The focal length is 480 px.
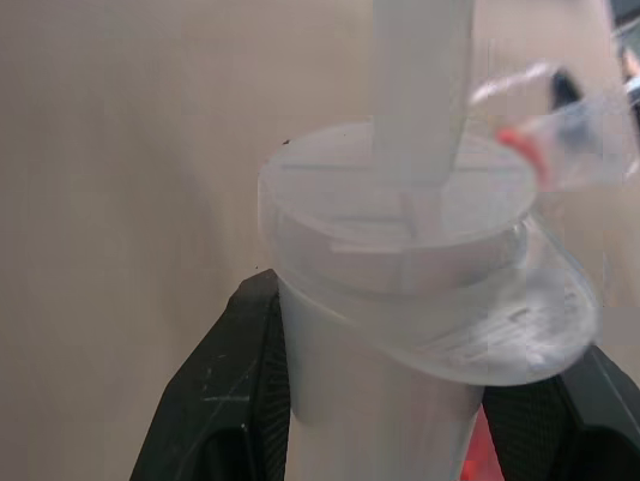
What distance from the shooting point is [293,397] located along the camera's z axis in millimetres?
83

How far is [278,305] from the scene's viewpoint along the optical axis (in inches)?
2.97

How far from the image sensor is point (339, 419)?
7.7 centimetres

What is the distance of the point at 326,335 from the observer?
0.068 metres

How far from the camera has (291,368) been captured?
7.8 cm

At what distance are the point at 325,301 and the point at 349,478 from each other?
0.038m

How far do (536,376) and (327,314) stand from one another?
0.093 feet

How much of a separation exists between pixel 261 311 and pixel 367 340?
0.67 inches

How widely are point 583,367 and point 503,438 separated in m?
0.020

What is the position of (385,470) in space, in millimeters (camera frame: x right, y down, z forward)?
(11, 39, 80)

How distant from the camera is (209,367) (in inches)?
2.52

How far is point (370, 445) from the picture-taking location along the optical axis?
7.7cm

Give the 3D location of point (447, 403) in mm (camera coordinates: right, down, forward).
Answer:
(19, 25, 71)

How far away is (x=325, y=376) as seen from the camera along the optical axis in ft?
0.239

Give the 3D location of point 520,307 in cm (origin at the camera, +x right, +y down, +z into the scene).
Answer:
(2.8, 0.9, 6.5)

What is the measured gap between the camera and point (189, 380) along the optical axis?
6.3 cm
